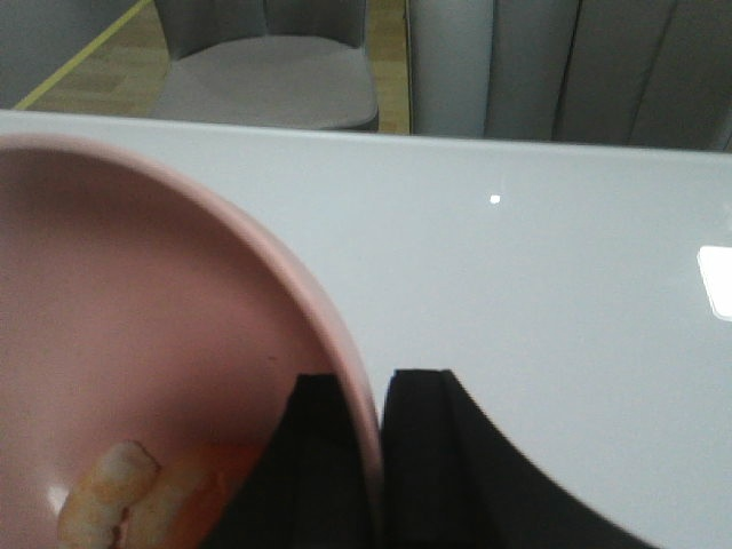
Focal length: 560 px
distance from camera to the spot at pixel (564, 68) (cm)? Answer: It's roughly 87.8 cm from the lens.
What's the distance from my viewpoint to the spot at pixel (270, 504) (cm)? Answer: The spot at pixel (270, 504) sits about 7.4 cm away.
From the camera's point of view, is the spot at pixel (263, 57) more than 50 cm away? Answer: yes
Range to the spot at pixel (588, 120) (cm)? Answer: It's about 89.9 cm away.
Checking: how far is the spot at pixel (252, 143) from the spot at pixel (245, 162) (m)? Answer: They're about 0.028 m apart.
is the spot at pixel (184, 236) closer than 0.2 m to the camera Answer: yes
